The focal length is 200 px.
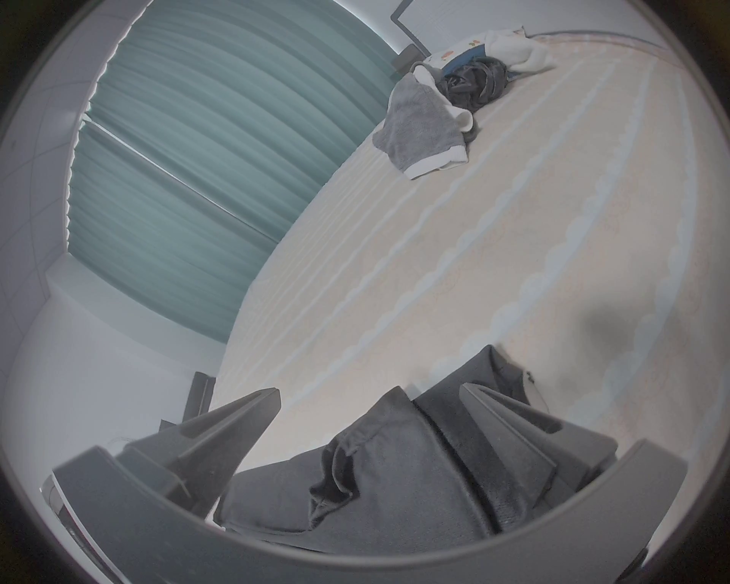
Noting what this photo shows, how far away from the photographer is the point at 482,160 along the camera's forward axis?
20.1 cm

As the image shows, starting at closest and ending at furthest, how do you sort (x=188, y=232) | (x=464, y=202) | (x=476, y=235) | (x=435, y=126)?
(x=476, y=235), (x=464, y=202), (x=435, y=126), (x=188, y=232)

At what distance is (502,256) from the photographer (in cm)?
13.9

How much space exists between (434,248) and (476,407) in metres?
0.160

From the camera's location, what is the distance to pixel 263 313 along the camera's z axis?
0.624m

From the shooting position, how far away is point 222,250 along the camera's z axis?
148.3 centimetres

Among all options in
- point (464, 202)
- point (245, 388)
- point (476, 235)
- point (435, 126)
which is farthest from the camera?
point (245, 388)

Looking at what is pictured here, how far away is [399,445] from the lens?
120 millimetres

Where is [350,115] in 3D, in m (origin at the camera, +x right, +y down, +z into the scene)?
(-0.097, -1.231, 1.090)

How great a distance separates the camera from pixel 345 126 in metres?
1.132

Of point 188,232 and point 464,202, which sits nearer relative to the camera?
point 464,202

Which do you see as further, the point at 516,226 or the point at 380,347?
the point at 380,347

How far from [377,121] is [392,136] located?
1292 mm

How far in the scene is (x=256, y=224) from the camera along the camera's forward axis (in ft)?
4.663

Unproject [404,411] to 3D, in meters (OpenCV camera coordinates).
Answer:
(0.029, 0.086, 0.127)

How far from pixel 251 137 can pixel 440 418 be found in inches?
66.07

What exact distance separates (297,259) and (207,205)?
133.4 cm

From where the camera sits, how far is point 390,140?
0.296 meters

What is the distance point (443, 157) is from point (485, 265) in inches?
7.87

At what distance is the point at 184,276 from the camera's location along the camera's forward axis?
151.5 centimetres

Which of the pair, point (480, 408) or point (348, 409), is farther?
point (348, 409)

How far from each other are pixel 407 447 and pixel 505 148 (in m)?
0.330

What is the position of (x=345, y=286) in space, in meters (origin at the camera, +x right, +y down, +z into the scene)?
(-0.028, -0.008, 0.296)
